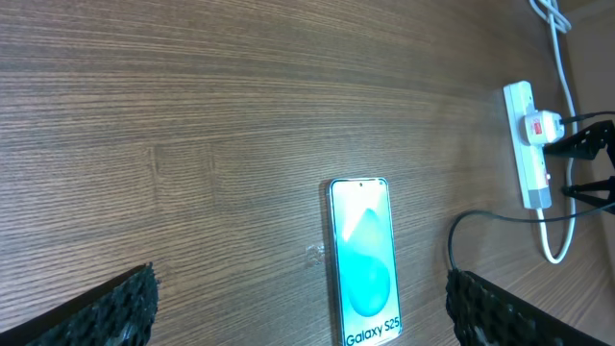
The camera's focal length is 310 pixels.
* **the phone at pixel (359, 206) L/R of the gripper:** right
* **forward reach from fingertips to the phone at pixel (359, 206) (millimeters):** 165
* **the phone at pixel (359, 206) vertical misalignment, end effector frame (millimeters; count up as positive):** -75
